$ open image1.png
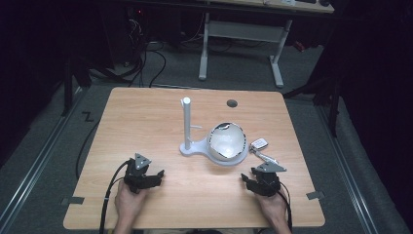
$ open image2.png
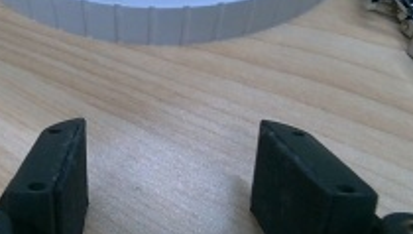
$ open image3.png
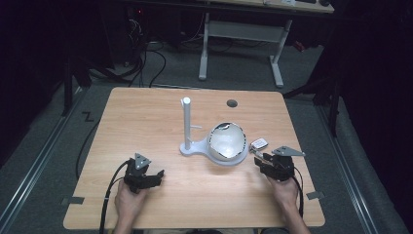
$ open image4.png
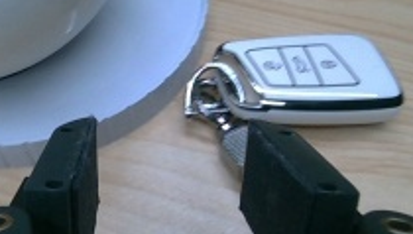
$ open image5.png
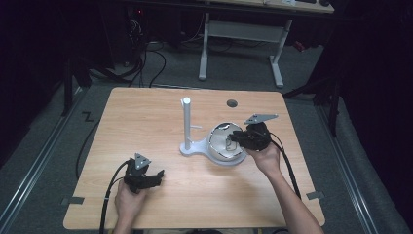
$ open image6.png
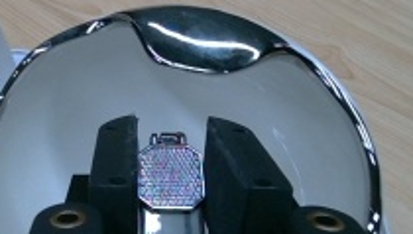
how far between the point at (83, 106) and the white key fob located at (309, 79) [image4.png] Looks like 8.5 centimetres.
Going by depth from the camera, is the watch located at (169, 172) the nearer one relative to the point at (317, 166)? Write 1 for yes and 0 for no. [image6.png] 1
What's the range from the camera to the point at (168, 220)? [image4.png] It's roughly 14.8 centimetres from the lens.
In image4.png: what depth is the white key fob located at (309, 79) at 16.8 centimetres from the camera.
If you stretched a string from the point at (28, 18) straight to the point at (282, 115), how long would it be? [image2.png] It comes to 8.6 centimetres.
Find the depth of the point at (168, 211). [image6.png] About 9.6 centimetres from the camera.
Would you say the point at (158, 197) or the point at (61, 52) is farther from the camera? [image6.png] The point at (61, 52), by depth.
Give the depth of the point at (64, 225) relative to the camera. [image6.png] I'd say 6.9 centimetres.
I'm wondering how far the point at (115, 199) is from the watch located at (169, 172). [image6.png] Close to 3.3 centimetres.
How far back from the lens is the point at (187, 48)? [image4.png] It's roughly 17.8 centimetres from the lens.
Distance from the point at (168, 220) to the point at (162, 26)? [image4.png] Approximately 8.5 centimetres.
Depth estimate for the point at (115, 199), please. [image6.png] Estimated at 7.8 centimetres.
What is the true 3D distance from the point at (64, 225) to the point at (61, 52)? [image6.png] Around 9.1 centimetres.
